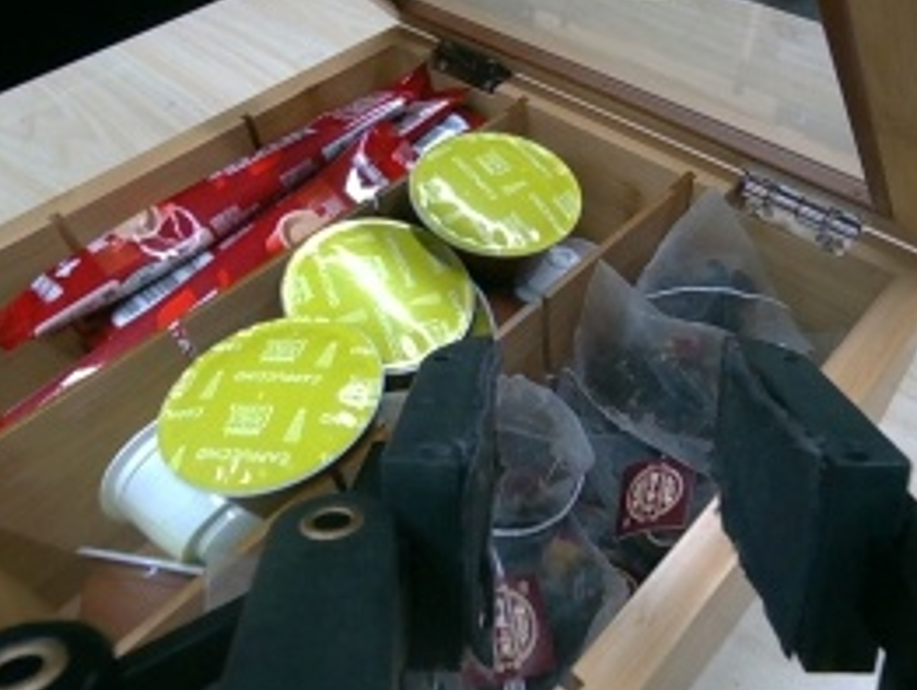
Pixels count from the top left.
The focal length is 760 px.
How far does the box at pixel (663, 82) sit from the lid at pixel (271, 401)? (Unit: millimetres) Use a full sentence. As the crow flies, the lid at pixel (271, 401) to the box at pixel (663, 82) is 143 mm.
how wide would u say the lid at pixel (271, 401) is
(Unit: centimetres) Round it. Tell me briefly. The lid at pixel (271, 401) measures 5 cm across.
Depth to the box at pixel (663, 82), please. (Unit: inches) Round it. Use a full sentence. The camera sees the box at pixel (663, 82) at a depth of 9 in.
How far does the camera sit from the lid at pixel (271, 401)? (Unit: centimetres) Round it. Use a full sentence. The range from the camera to the lid at pixel (271, 401) is 17 cm.
